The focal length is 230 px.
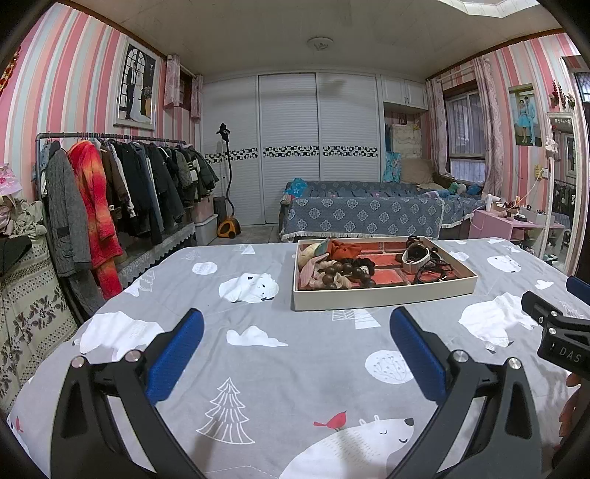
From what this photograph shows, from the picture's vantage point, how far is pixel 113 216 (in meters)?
1.12

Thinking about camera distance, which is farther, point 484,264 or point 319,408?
point 484,264

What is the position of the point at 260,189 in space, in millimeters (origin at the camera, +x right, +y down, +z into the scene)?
(-567, -843, 3595)

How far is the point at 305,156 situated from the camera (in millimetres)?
3435

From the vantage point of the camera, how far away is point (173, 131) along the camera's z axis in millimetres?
2544

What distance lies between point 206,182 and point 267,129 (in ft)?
4.94

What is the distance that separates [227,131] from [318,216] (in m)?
2.12

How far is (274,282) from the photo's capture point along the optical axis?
0.42m

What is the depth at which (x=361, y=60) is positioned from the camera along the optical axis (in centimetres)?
258.4

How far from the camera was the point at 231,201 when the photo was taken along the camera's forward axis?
363.2 cm

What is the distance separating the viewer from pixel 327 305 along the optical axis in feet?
1.08

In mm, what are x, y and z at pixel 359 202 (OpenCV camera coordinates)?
(475, -289, 1621)

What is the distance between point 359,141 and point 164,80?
305.9 centimetres

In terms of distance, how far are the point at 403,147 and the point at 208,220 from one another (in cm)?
337.7

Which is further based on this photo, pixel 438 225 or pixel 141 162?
pixel 438 225

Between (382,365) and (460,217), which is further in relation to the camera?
(460,217)

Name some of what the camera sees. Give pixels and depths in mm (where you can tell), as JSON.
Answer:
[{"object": "white band", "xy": [415, 260]}, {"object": "clothes rack", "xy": [111, 192], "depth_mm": 1033}, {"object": "cream tray", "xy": [384, 297], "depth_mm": 322}, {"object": "brown bead bracelet", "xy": [341, 275]}, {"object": "blue cover", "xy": [361, 217], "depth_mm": 1651}, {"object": "cloth-covered table", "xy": [258, 369], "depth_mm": 227}]

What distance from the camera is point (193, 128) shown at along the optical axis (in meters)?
3.14
